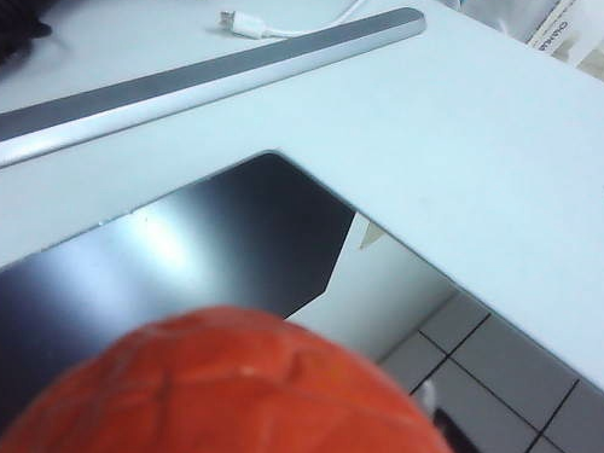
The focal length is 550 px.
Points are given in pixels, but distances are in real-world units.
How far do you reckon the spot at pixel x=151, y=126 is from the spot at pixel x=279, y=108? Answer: 6 cm.
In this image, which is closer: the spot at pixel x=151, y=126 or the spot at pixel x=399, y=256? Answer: The spot at pixel x=399, y=256.
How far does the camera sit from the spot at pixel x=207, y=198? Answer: 19 cm.
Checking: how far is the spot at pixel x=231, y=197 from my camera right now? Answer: 20 cm.
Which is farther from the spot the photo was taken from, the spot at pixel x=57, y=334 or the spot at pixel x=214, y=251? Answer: The spot at pixel x=214, y=251.
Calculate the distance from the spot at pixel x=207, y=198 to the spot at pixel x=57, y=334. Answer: 7 cm.
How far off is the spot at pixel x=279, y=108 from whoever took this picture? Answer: 25 cm.
